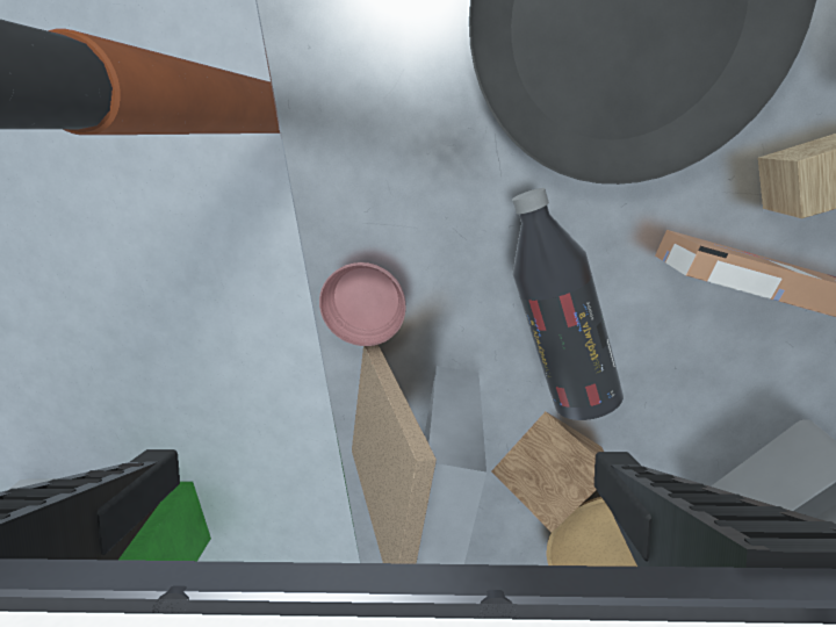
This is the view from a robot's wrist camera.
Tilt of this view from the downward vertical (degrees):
21
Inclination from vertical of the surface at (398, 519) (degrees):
22
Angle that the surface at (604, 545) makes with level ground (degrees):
0
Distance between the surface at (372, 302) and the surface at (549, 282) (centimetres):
18.6
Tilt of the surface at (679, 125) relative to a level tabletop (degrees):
28
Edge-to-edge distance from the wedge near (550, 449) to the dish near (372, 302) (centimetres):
19.7
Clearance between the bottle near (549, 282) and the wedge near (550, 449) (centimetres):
3.2
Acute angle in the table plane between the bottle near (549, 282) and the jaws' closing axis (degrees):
70
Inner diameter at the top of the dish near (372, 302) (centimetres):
8.5
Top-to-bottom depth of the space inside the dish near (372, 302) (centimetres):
2.3
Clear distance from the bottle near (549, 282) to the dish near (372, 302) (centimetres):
10.8
